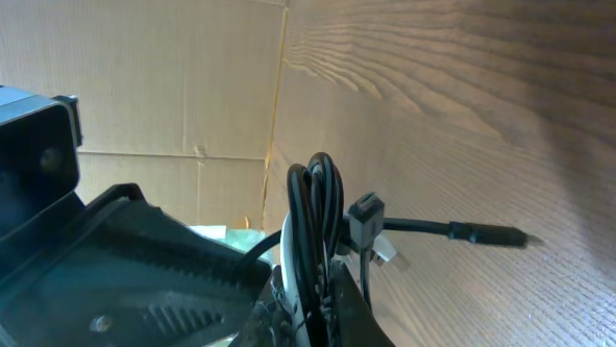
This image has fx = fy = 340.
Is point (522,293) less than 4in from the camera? no
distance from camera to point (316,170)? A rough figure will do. 5in
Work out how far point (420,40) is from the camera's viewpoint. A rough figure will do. 12in
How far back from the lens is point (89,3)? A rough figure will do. 27in
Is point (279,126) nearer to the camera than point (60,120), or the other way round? point (60,120)
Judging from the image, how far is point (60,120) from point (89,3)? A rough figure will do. 29in
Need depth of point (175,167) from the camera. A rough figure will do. 34in
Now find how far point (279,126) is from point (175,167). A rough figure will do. 11in
